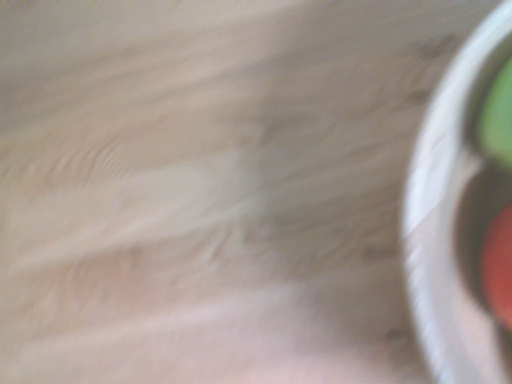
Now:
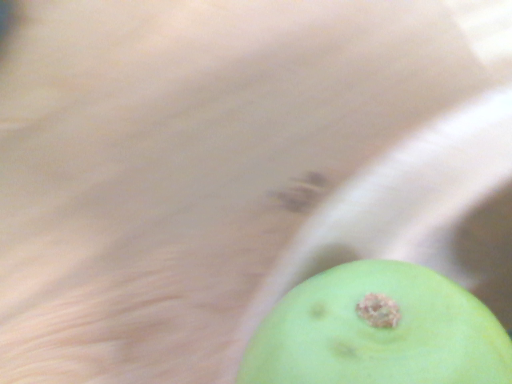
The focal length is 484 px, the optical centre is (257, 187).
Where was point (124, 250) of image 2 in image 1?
[292, 61]
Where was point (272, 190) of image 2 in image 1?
[415, 41]
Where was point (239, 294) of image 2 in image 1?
[374, 110]
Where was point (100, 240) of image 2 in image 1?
[275, 51]
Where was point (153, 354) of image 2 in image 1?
[297, 140]
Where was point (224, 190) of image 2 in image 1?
[379, 34]
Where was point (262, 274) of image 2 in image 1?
[395, 98]
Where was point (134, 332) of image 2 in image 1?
[286, 122]
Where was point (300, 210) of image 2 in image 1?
[433, 59]
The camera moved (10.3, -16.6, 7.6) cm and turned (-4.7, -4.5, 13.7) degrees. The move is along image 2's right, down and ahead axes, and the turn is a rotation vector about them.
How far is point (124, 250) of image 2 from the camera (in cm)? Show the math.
Match in image 1: (292, 61)
Lens distortion: small
Corrected for the turn = (292, 61) rotated by (4.7, 4.5, -13.7) degrees = (295, 7)
Parallax in y = 7 - 250 = -243 px
Pixels from centre = 7 - 187 = -180 px
Depth = (focal length * move down - pixels from centre * move ahead) / parallax = (484 * (-16.6) - (-180) * 7.6) / (-243) = (-8034.4 - (-1368)) / (-243) = -6666.4 / (-243) = 27.4 cm
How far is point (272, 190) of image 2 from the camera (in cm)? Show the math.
Match in image 1: (415, 41)
Lens distortion: small
Corrected for the turn = (415, 41) rotated by (4.7, 4.5, -13.7) degrees = (417, -48)
Parallax in y = -48 - 190 = -238 px
Pixels from centre = -48 - 187 = -235 px
Depth = (focal length * move down - pixels from centre * move ahead) / parallax = (484 * (-16.6) - (-235) * 7.6) / (-238) = (-8034.4 - (-1786)) / (-238) = -6248.4 / (-238) = 26.3 cm
